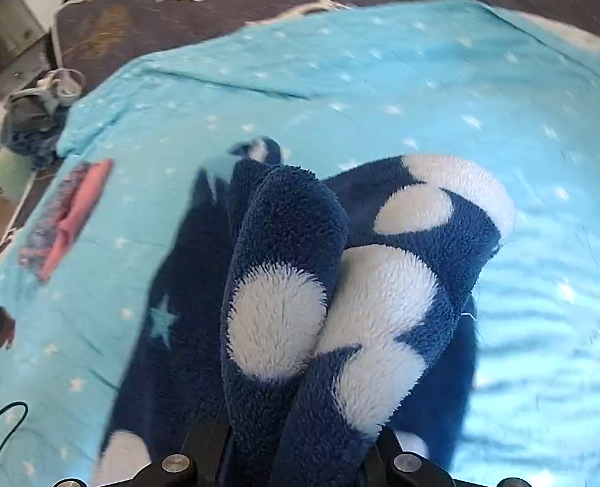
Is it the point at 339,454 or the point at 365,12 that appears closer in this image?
the point at 339,454

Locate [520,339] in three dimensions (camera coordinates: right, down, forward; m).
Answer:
(0.186, 0.074, 0.261)

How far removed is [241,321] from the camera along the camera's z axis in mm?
87

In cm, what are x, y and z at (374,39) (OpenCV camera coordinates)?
(16.0, -45.3, 70.8)

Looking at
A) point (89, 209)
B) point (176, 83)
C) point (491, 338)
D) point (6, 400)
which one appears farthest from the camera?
point (176, 83)

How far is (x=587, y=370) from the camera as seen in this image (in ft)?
0.764

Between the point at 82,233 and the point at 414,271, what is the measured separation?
60.0cm

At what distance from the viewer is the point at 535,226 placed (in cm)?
33.5

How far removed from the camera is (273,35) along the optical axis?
80.6cm

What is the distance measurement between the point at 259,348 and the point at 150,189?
1.673 ft

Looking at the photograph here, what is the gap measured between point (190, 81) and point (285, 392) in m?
0.988

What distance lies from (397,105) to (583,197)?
11.30 inches

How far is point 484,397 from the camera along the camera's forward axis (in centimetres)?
23.2

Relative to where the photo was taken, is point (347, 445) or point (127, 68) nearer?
point (347, 445)

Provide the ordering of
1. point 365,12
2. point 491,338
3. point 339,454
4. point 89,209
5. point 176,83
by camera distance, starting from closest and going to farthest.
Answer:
point 339,454 < point 491,338 < point 89,209 < point 365,12 < point 176,83

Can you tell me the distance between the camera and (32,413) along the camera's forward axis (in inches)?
12.59

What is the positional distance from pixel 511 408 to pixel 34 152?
5.120 ft

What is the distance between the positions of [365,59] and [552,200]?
0.510 meters

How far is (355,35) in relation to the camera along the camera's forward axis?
2.376ft

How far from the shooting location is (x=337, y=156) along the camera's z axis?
0.446 meters

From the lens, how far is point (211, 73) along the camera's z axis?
0.853 metres

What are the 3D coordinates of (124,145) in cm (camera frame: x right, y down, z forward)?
(-44.0, -26.3, 84.3)

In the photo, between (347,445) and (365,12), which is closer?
(347,445)
